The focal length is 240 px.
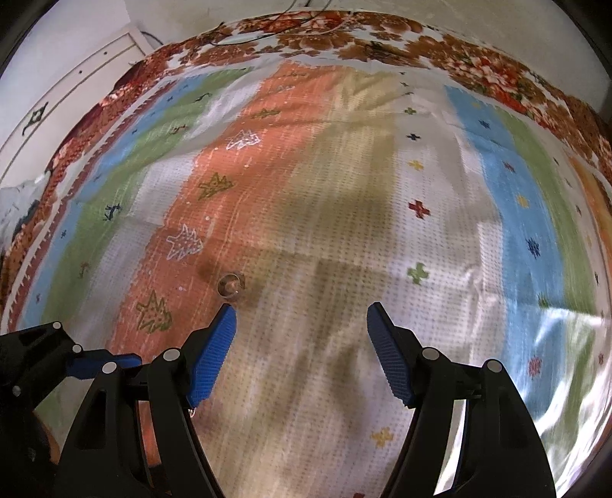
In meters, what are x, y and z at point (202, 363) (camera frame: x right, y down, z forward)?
(-0.038, 0.041, 0.073)

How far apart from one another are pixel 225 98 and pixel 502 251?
1.359 ft

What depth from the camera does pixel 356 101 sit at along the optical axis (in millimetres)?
270

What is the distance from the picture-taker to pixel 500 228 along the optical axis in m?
0.16

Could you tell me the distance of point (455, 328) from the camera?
132 millimetres

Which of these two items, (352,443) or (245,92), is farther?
(245,92)

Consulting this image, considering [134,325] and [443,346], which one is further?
[134,325]

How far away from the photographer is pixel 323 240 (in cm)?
17.2

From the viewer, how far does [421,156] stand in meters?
0.21

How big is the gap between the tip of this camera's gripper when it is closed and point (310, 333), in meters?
0.02

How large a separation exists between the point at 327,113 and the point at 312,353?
0.870 feet

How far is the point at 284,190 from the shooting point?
0.20m

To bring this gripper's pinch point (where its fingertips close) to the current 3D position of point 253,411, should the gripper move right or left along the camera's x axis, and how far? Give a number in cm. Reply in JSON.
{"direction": "left", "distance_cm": 3.4}

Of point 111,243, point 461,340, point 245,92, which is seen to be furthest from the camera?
point 245,92

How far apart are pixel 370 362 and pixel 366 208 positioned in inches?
4.52

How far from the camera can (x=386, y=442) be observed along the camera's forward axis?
0.11 meters

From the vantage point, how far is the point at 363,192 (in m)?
0.19

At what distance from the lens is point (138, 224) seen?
0.20 meters

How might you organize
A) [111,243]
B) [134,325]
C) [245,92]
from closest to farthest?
1. [134,325]
2. [111,243]
3. [245,92]

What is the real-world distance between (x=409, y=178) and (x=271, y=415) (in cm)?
21.8

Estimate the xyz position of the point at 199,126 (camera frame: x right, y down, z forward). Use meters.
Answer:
(-0.151, -0.177, 0.277)

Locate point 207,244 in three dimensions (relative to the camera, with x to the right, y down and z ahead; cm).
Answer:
(-8.2, -0.5, 18.4)

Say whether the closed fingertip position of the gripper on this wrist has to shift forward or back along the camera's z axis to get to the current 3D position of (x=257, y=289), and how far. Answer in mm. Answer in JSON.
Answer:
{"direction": "forward", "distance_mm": 32}

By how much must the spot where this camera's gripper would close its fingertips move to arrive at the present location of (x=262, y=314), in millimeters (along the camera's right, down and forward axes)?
(-30, 6, 24)

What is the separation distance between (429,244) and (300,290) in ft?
0.33

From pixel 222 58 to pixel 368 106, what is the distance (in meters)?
0.47

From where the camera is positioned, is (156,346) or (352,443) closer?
(352,443)
